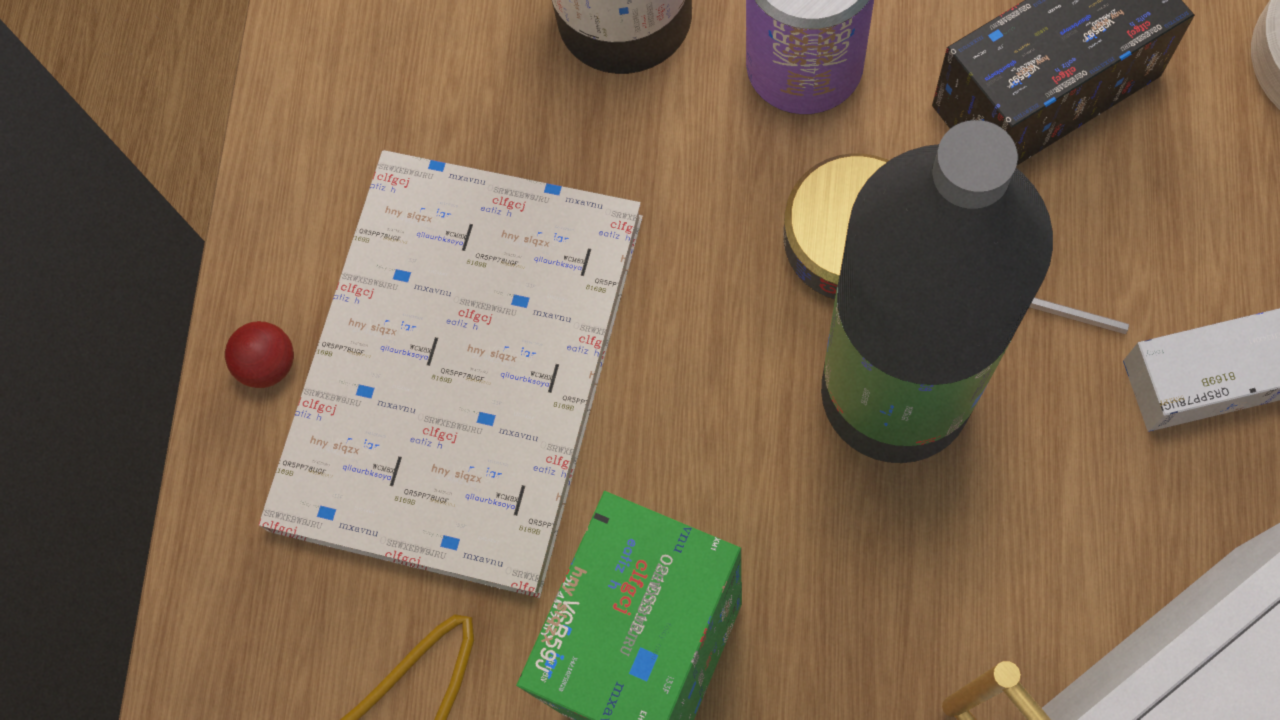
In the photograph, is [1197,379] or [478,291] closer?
[1197,379]

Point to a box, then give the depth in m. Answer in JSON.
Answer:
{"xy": [1057, 65], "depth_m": 0.825}

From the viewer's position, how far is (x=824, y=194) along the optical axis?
0.85 m

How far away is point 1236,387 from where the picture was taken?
0.80 m

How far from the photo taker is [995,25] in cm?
83.6

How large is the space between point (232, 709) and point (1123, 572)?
50.6cm

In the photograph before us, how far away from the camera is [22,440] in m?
1.22

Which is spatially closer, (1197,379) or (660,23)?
(1197,379)

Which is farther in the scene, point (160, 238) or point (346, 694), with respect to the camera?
point (160, 238)

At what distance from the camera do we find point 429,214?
881 millimetres

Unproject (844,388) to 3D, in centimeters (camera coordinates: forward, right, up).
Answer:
(76.2, 10.8, -1.5)

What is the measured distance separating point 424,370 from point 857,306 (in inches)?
11.85

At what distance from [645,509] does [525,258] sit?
25.5 cm

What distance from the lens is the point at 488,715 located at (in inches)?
31.76

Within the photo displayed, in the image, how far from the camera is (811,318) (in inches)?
34.07

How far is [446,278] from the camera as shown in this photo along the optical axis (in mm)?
867

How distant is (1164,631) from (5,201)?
0.95 meters

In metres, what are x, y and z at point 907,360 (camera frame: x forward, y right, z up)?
(0.661, 0.122, 0.000)
